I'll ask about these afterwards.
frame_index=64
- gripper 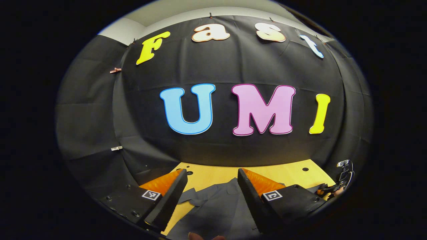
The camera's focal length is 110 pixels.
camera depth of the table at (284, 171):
555 millimeters
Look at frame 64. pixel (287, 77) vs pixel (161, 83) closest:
Pixel (287, 77)
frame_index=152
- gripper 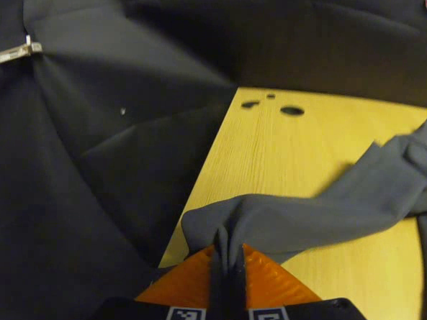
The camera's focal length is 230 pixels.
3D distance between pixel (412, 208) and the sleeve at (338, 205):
117 millimeters
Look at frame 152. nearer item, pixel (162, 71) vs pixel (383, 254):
Pixel (383, 254)
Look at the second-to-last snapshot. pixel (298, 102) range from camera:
461 millimeters
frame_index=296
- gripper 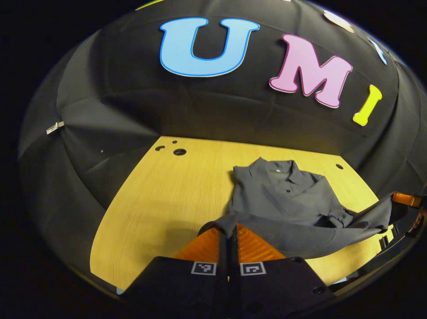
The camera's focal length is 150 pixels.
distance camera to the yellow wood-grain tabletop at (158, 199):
367 millimeters
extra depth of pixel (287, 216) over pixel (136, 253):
94 millimeters
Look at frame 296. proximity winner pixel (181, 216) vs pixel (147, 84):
Pixel (181, 216)
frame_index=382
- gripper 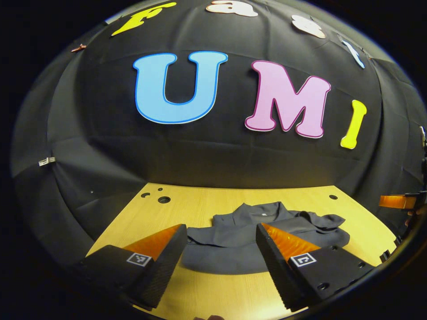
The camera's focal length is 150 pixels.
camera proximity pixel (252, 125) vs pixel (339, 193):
Pixel (252, 125)
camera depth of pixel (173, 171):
597 millimeters
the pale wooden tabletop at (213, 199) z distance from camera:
559 millimeters
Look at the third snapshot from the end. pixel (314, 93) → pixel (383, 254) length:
481 millimeters
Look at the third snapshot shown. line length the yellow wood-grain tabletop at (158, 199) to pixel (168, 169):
148 millimeters
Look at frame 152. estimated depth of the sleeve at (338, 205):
219 millimeters
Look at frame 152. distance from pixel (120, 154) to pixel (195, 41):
349 millimeters
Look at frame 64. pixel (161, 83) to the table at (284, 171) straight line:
1040 millimeters
